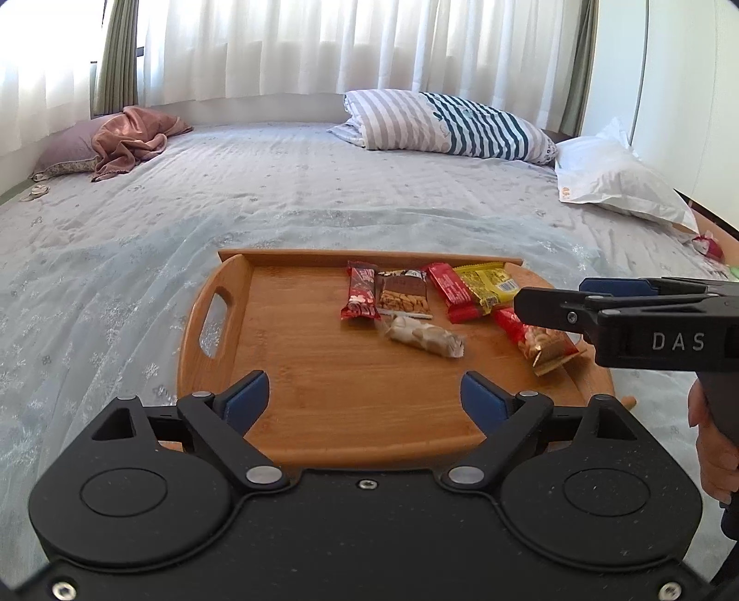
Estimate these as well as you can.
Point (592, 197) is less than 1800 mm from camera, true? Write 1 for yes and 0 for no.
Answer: 1
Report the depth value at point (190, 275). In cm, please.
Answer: Estimated at 35 cm.
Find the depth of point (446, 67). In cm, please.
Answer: 139 cm or so.
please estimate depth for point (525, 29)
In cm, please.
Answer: That's 127 cm.
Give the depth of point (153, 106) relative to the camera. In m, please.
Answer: Somewhere near 1.22 m.
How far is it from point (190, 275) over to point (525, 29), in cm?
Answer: Estimated: 192 cm.
